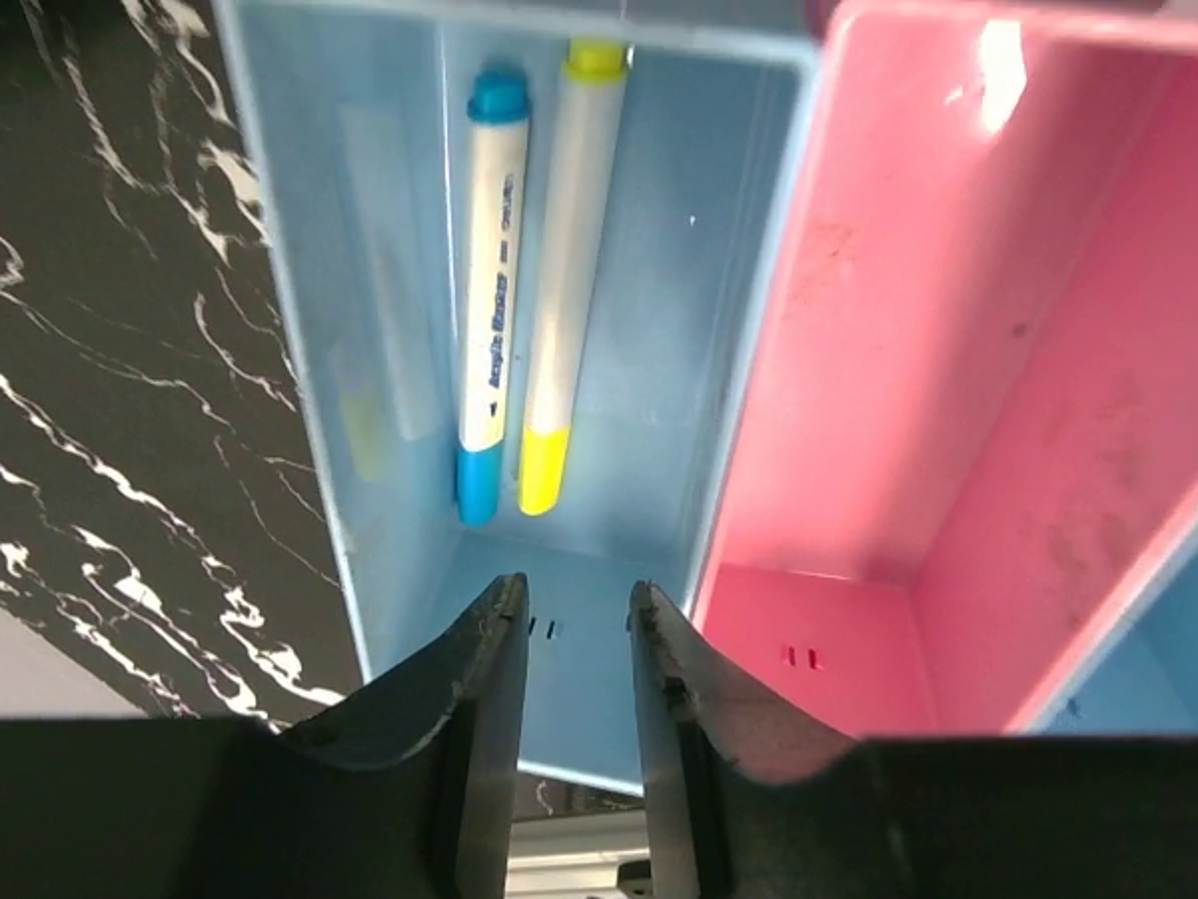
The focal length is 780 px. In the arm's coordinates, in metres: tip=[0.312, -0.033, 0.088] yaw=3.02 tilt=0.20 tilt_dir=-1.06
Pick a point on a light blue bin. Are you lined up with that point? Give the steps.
Light blue bin: pixel (687, 320)
Going straight down, the gripper lands at: (617, 378)
Gap right in the picture ≈ 0.017 m
Gap up in the picture ≈ 0.019 m
Picture right, in the arm's axes = (cos(yaw), sin(yaw)) = (cos(3.02), sin(3.02)) = (-0.993, 0.121)
Picture up, in the arm's axes = (-sin(yaw), cos(yaw)) = (-0.121, -0.993)
Move = gap right * picture right + gap up * picture up = 0.017 * (-0.993, 0.121) + 0.019 * (-0.121, -0.993) = (-0.019, -0.017) m
Target = tip + move = (0.312, -0.033) + (-0.019, -0.017) = (0.293, -0.050) m
Length of the move = sqrt((-0.019)^2 + (-0.017)^2) = 0.025 m
Lined up (within 0.02 m)? 0.025 >= 0.02, so no
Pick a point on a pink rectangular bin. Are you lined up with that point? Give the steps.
Pink rectangular bin: pixel (979, 454)
Going straight down, the gripper lands at: (617, 378)
Gap right in the picture ≈ 0.096 m
Gap up in the picture ≈ -0.010 m
Picture right, in the arm's axes = (cos(yaw), sin(yaw)) = (cos(3.02), sin(3.02)) = (-0.993, 0.121)
Picture up, in the arm's axes = (-sin(yaw), cos(yaw)) = (-0.121, -0.993)
Move = gap right * picture right + gap up * picture up = 0.096 * (-0.993, 0.121) + (-0.010) * (-0.121, -0.993) = (-0.094, 0.022) m
Target = tip + move = (0.312, -0.033) + (-0.094, 0.022) = (0.218, -0.011) m
Length of the move = sqrt((-0.094)^2 + 0.022^2) = 0.097 m
Lined up (within 0.02 m)? 0.097 >= 0.02, so no
